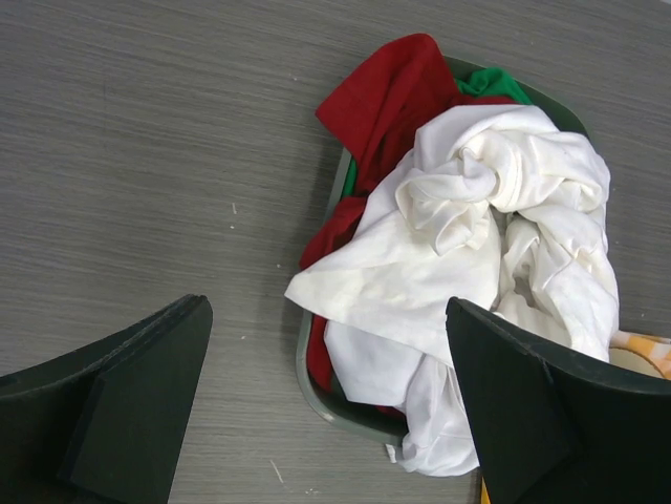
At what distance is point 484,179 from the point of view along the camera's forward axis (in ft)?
0.928

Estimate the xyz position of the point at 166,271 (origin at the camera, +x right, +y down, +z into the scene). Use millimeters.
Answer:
(-152, 15, 365)

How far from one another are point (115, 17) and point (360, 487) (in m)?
0.493

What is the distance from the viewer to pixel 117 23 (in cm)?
37.3

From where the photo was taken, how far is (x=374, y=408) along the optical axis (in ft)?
1.190

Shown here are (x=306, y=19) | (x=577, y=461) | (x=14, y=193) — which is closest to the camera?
(x=577, y=461)

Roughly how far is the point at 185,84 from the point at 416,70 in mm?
213

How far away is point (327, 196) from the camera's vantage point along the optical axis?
1.329 feet

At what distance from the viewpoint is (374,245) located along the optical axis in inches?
11.77

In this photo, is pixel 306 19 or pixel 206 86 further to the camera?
pixel 306 19

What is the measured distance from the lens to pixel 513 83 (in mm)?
386

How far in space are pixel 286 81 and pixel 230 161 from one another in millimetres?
100

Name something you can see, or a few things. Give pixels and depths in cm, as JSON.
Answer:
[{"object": "red garment", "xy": [383, 88], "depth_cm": 34.4}, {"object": "grey-green tray", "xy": [316, 392], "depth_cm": 33.8}, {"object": "green garment", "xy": [493, 83], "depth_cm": 38.5}]

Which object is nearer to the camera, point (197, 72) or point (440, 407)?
point (440, 407)

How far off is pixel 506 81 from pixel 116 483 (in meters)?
0.417

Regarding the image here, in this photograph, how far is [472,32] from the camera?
462 mm

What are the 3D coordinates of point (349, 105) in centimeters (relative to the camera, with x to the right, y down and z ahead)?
(1.1, -12.5, 34.7)

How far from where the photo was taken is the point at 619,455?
0.062 metres
